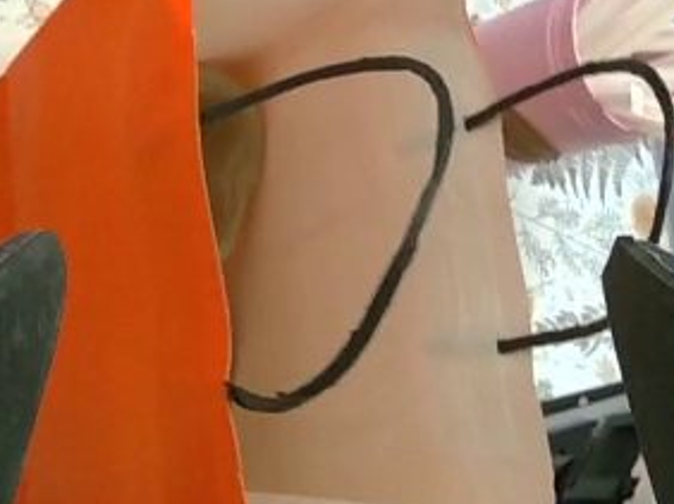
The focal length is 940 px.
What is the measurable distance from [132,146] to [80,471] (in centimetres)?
12.0

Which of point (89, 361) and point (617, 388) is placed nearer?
point (89, 361)

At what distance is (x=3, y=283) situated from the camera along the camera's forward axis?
12.6 centimetres

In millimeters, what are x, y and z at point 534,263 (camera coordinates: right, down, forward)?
(146, 8, 699)

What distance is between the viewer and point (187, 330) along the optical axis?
265 millimetres

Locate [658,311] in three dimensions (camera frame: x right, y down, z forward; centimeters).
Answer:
(4.4, 0.8, 12.8)

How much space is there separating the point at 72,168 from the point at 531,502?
19.2 cm

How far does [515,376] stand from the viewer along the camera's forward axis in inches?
12.34

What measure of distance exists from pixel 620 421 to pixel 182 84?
40.6 centimetres

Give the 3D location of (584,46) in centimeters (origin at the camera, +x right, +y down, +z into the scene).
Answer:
(15.4, -12.8, 57.4)

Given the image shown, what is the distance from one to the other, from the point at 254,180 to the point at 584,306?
380 millimetres

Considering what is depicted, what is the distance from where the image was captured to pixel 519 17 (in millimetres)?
570

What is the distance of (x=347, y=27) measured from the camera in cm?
35.6

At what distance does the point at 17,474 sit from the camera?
135mm

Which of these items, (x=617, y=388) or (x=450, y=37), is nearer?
(x=450, y=37)

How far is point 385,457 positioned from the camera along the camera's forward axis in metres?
0.338

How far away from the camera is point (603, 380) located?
72.8 centimetres

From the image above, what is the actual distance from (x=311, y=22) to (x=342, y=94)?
0.102 ft

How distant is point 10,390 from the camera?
130 millimetres

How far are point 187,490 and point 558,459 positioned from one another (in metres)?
0.402
